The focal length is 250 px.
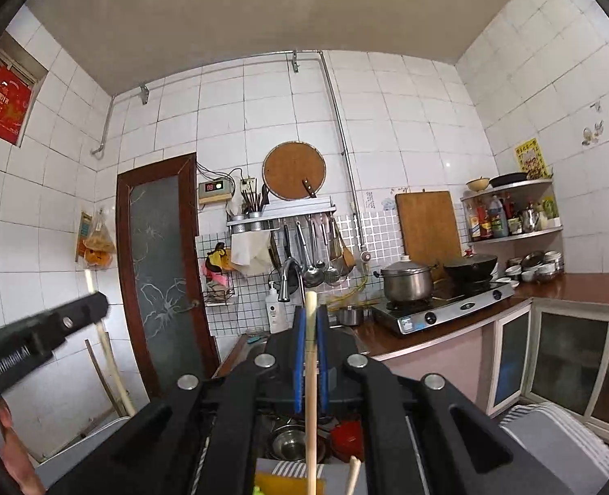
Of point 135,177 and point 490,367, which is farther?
point 135,177

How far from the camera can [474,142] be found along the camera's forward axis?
5.027ft

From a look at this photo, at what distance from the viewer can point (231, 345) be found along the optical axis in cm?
134.0

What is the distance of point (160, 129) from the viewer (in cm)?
140.1

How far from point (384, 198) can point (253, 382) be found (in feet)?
4.921

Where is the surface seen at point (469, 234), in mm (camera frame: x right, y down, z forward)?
(1130, -92, 1452)

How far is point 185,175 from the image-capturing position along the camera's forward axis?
1.390 metres

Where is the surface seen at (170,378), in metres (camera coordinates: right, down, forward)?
(-0.894, 0.871, 1.332)

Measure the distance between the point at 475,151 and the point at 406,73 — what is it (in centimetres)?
83.7

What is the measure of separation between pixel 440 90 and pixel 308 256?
175.9 cm

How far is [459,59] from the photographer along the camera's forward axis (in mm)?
1496

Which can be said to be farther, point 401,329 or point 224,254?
point 224,254

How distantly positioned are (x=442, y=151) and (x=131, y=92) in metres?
2.500

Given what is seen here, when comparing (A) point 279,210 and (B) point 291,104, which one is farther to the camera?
(B) point 291,104

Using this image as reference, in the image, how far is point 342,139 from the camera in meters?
1.436

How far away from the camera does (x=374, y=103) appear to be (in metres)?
1.494

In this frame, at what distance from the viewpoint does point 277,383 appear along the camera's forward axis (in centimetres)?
7.3

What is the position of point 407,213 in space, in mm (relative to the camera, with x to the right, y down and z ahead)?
(621, -207, 1422)

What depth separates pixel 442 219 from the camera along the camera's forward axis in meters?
1.430

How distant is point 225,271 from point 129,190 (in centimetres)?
91.7

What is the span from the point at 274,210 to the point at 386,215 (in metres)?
0.657
